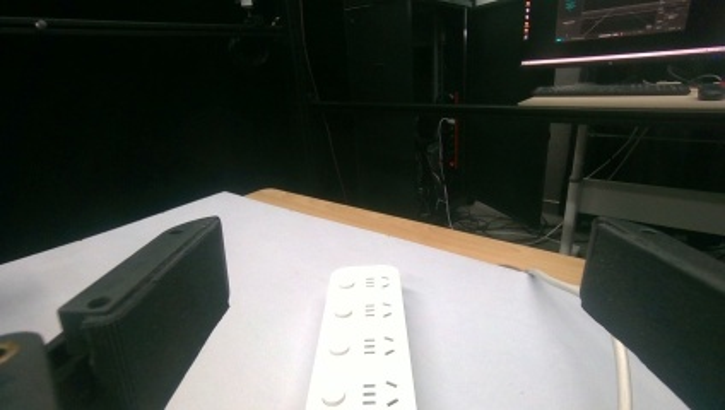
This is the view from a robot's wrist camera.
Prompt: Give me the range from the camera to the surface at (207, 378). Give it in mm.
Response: approx. 290 mm

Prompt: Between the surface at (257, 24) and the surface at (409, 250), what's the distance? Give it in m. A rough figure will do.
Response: approx. 1.15 m

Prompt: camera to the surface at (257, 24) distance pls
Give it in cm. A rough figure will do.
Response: approx. 130 cm

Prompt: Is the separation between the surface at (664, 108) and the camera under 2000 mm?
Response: yes

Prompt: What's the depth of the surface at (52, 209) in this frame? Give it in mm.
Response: approx. 883 mm

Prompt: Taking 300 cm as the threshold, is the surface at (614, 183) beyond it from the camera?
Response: no

